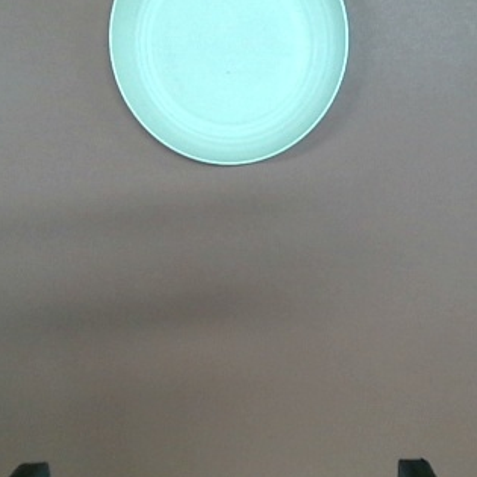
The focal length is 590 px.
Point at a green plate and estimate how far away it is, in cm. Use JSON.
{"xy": [227, 35], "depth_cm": 56.0}
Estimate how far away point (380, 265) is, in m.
0.613
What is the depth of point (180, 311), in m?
0.641
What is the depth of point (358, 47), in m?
0.559
